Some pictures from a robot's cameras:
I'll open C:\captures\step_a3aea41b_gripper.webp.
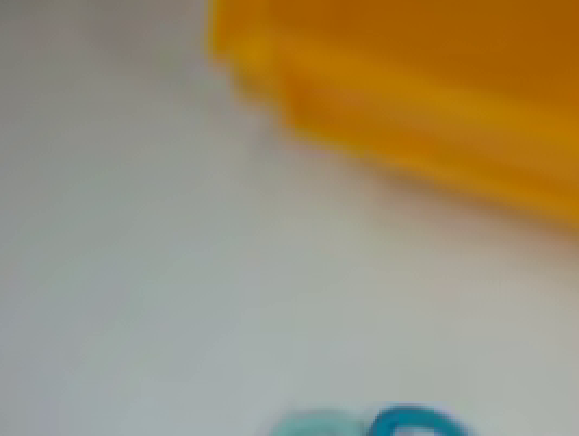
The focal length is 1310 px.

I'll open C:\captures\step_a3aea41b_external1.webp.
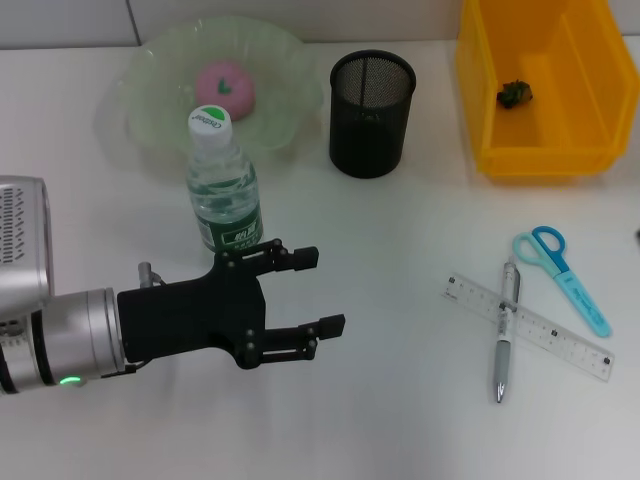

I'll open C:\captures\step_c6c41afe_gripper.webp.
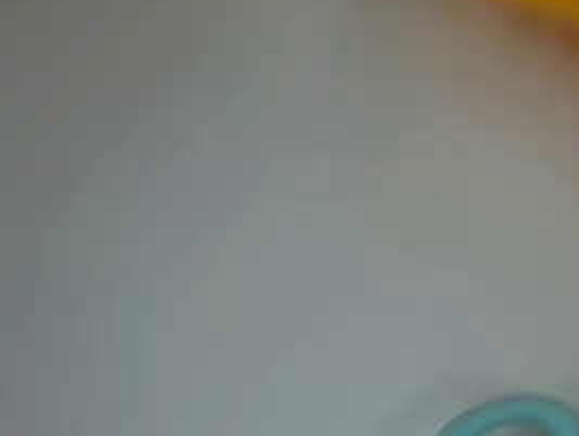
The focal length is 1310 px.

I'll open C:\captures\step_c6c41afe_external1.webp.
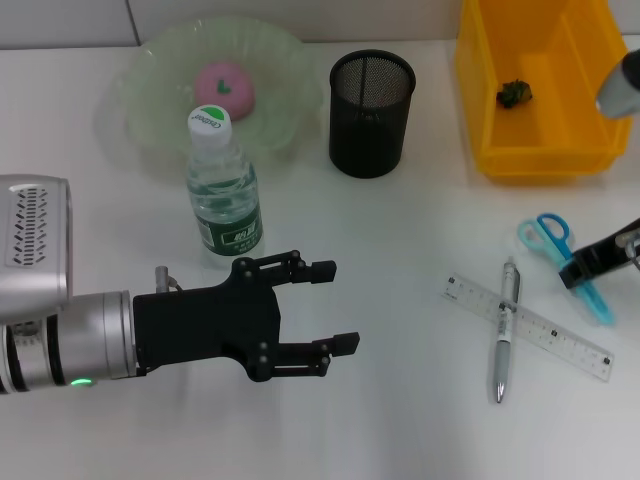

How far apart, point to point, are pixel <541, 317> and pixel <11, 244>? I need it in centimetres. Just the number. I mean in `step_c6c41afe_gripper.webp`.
9
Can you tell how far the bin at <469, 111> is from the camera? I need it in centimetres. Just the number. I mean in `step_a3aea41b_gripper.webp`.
27
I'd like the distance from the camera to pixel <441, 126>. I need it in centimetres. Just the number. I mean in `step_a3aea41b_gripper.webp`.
28
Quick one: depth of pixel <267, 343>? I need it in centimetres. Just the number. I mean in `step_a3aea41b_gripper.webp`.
32
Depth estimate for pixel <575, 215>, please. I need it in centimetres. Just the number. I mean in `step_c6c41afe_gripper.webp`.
21
